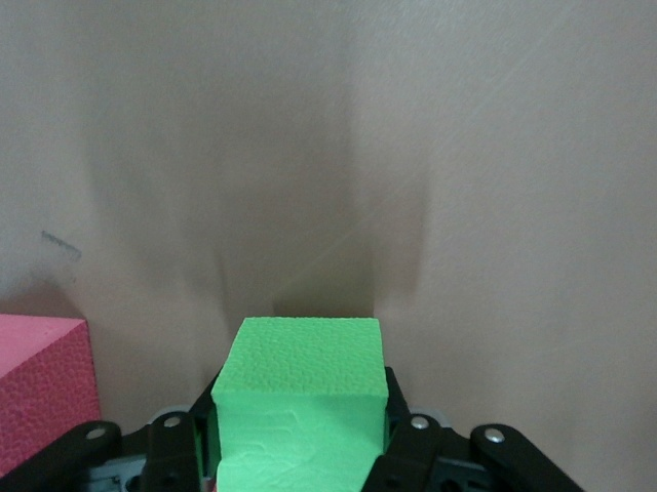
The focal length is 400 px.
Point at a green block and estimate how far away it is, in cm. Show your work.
Position in the image: (300, 392)
Opposite edges: (216, 404), (385, 404)
Size in the image = 385 - 216 = 169 px
Real size: about 5.3 cm
Distance = focal length * real size / size in the image = 400 * 5.3 / 169 = 12.5 cm
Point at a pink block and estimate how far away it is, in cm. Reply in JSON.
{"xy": [48, 395], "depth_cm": 17.0}
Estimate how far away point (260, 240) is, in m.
0.18
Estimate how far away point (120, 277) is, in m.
0.19
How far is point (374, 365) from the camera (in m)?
0.14
